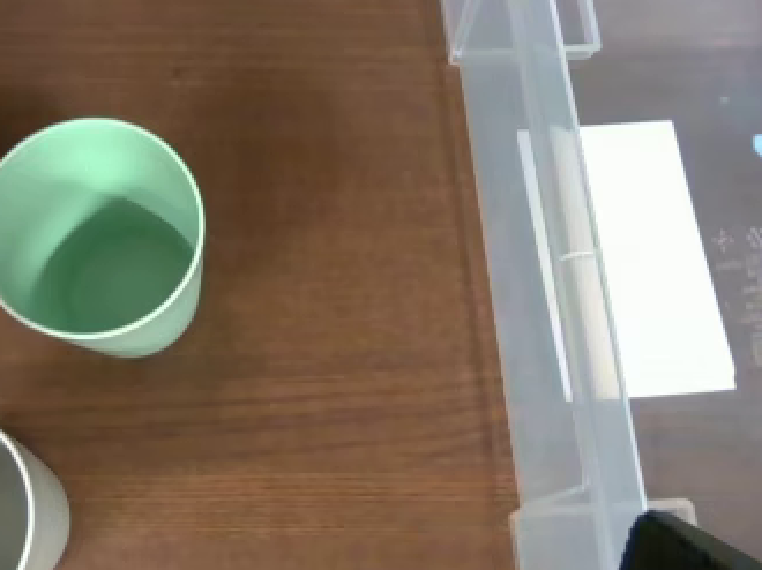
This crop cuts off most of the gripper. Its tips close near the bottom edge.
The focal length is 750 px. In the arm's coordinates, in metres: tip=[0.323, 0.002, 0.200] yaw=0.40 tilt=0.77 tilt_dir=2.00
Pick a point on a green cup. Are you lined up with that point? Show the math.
Green cup: at (88, 220)
Going straight down, the gripper lands at: (282, 544)
Gap right in the image ≈ -0.081 m
Gap up in the image ≈ 0.129 m
Image right, in the arm's axes = (cos(yaw), sin(yaw)) = (cos(0.40), sin(0.40)) = (0.921, 0.389)
Image up, in the arm's axes = (-sin(yaw), cos(yaw)) = (-0.389, 0.921)
Move = gap right × image right + gap up × image up = -0.081 × (0.921, 0.389) + 0.129 × (-0.389, 0.921) = (-0.125, 0.087) m
New position = tip + move = (0.323, 0.002) + (-0.125, 0.087) = (0.198, 0.089) m
Distance to move = √((-0.125)² + 0.087²) = 0.152 m
Lined up (within 0.02 m)? 0.152 ≥ 0.02, so no
